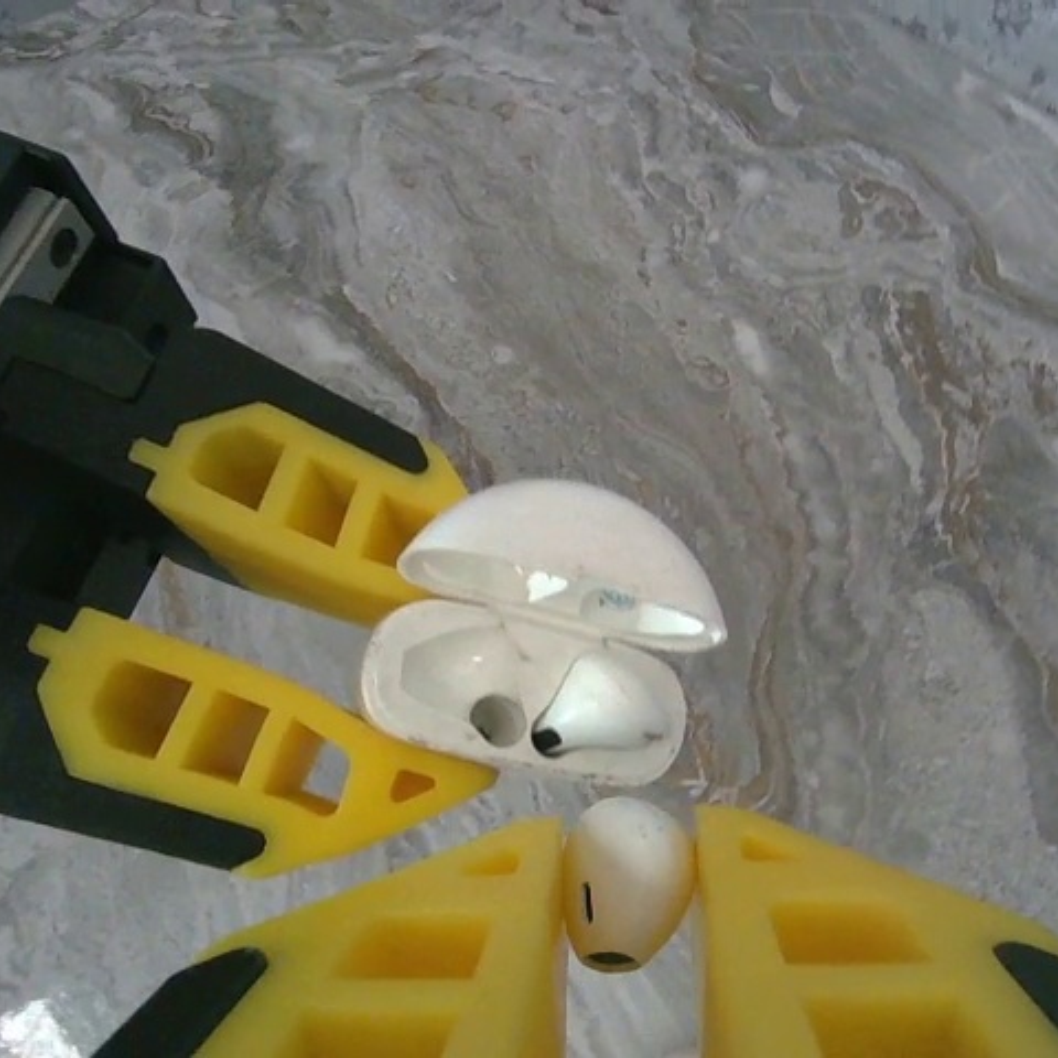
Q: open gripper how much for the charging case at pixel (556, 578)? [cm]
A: It measures about 4.0 cm.
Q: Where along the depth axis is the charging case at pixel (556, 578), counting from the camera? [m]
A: 0.113 m or so.
